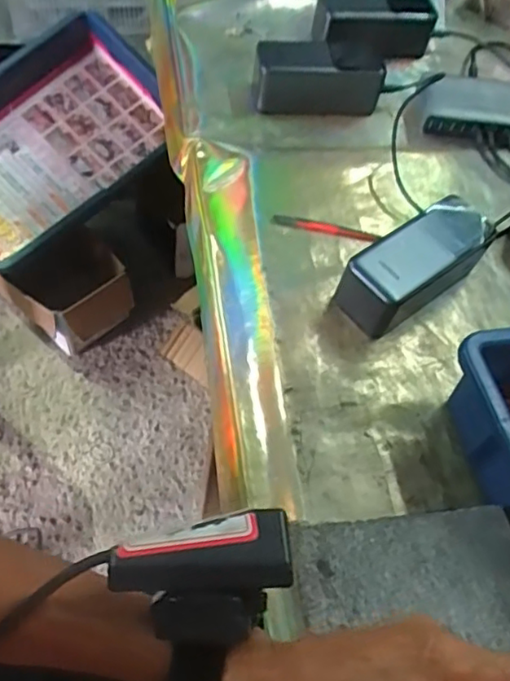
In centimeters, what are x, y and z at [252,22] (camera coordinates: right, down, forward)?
(-0.3, -35.2, 68.9)

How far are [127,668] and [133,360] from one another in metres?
0.829

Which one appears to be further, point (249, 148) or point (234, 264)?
point (249, 148)

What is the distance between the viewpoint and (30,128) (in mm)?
1011

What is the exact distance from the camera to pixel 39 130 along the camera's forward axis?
1.022 metres

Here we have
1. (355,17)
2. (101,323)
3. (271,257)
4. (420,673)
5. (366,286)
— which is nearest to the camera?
(420,673)

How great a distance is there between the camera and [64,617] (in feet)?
0.764

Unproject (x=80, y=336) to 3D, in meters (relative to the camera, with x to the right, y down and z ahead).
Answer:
(-0.286, -0.006, 0.975)

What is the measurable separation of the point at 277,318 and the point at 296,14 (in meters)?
0.402

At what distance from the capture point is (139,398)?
1019 mm

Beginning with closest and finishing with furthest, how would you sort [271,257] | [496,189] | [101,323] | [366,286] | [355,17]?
[366,286] < [271,257] < [496,189] < [355,17] < [101,323]

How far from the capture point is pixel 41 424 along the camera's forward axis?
970 mm

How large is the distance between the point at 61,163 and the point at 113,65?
0.613 ft

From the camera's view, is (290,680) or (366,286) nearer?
(290,680)

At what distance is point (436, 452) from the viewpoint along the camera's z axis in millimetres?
442

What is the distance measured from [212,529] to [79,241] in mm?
847

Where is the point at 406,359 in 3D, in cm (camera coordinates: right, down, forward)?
(11.8, 1.5, 47.8)

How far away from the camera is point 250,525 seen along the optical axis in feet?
0.755

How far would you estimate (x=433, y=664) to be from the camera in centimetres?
21.4

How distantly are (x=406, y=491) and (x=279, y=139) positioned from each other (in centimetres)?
37.0

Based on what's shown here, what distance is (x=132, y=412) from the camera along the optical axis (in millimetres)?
1008

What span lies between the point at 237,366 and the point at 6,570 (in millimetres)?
257

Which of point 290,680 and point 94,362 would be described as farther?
point 94,362
